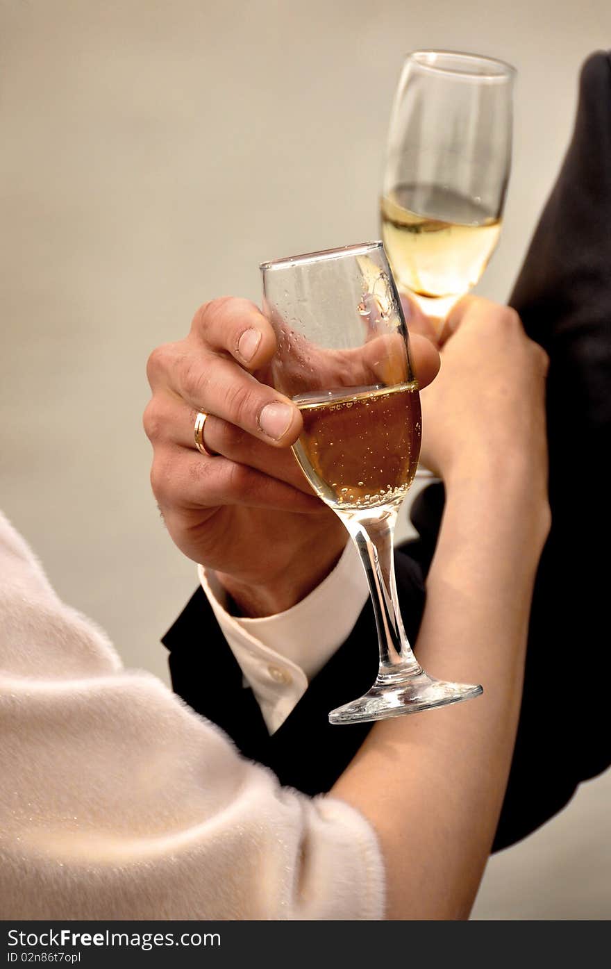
Taking the glass stem and the champagne flute at <357, 436> at their real sizes, the bigger is the champagne flute.
The actual length of the glass foot is close to 2.3 in.
The glass stem has a width of 0.4 in.
The distance between the lens and the glass foot is 22.5 in.
